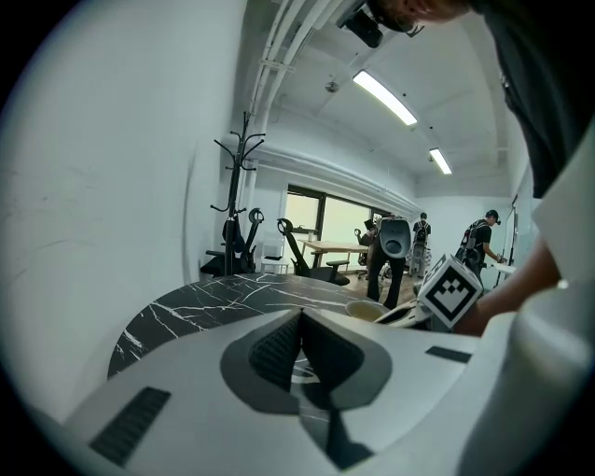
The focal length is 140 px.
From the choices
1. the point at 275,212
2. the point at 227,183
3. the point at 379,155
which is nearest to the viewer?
the point at 227,183

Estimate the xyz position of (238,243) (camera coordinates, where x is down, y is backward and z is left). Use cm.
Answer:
(3.8, -99.4, 43.8)

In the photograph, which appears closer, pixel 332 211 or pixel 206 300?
pixel 206 300

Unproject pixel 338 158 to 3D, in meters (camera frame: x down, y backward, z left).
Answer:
(-1.661, -2.633, -0.845)

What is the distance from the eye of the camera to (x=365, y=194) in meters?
3.204

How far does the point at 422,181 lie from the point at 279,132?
4.684 m

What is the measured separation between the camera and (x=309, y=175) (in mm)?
2580

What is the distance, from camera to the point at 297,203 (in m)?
2.908

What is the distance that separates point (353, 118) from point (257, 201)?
2.611 meters

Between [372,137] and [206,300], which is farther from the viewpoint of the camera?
[372,137]

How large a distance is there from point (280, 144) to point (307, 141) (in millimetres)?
558

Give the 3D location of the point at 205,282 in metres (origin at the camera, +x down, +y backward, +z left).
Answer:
(0.182, -0.500, 0.374)

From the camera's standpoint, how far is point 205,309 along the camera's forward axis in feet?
1.108

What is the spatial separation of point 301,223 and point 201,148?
2299 millimetres

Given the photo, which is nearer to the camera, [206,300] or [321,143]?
[206,300]

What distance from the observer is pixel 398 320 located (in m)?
0.183

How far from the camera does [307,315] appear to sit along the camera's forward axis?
96 millimetres

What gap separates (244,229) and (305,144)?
1907 millimetres

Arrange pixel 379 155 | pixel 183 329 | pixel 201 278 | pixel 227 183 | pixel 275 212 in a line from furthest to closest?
pixel 379 155 > pixel 275 212 > pixel 227 183 > pixel 201 278 > pixel 183 329

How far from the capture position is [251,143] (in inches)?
65.40

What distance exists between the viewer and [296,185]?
2.690 meters

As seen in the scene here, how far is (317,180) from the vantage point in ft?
9.152

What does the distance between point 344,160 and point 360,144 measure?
0.803m
